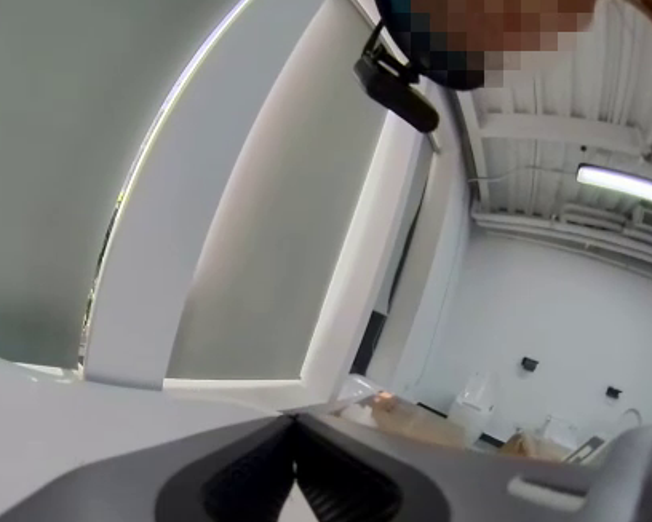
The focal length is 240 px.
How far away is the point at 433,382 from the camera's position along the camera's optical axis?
105.22 inches

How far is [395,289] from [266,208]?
1.360 m

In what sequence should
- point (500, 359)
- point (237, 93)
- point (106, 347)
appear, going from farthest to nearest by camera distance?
point (500, 359) → point (237, 93) → point (106, 347)

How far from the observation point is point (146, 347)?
0.454 metres

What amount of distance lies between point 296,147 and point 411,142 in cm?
71.0

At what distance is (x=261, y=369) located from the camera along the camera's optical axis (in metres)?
0.961

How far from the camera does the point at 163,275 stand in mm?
482

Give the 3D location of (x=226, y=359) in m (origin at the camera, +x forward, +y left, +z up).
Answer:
(0.820, 0.383, -0.380)

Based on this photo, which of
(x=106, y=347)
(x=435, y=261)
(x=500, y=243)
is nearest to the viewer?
(x=106, y=347)

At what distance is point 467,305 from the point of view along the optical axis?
9.163 feet

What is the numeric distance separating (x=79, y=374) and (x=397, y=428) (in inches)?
41.23

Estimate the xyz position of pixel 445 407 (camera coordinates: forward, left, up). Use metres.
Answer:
(2.484, -1.509, -1.714)

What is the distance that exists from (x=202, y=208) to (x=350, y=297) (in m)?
0.823

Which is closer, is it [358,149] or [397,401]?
[397,401]

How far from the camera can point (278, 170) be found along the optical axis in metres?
0.889

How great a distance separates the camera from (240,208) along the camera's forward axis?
2.597ft

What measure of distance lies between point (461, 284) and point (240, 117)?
3102 millimetres

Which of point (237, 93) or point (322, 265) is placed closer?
point (237, 93)

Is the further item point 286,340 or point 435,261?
point 435,261

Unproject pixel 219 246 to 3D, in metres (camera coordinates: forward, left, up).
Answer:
(0.751, 0.349, 0.055)

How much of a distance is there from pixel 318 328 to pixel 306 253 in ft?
1.337

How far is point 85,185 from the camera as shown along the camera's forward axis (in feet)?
1.360

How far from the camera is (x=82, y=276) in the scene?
426 millimetres
